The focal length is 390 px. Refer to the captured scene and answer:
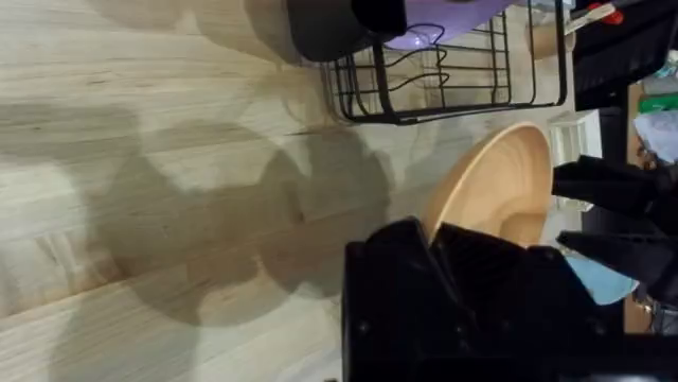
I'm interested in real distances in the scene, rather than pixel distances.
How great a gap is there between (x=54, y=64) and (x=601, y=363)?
34.0 centimetres

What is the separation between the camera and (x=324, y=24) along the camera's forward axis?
0.981 ft

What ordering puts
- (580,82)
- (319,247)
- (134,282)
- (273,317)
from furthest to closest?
(580,82)
(319,247)
(273,317)
(134,282)

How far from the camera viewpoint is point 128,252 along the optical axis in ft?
0.974

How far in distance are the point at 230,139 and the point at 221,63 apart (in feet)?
0.220

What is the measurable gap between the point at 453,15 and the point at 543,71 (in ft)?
1.298

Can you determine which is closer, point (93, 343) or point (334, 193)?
point (93, 343)

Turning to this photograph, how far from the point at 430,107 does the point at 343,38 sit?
259 millimetres

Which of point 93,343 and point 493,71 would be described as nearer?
point 93,343

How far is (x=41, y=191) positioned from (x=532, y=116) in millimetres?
740

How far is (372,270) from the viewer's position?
0.149 meters

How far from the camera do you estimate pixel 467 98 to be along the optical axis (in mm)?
580

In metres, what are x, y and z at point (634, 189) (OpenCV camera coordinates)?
(0.262, -0.005, 0.339)

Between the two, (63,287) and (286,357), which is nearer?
(63,287)

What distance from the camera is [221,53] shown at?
340mm

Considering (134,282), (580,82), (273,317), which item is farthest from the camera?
(580,82)

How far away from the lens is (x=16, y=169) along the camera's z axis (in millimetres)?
254

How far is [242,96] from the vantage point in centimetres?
35.3

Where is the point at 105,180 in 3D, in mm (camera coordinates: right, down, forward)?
(-171, -10, 286)

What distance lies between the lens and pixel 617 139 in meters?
1.730

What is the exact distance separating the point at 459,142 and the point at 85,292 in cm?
48.9

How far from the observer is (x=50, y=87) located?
265 millimetres

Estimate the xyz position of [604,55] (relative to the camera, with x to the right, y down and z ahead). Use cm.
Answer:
(95.4, -49.4, 137.0)
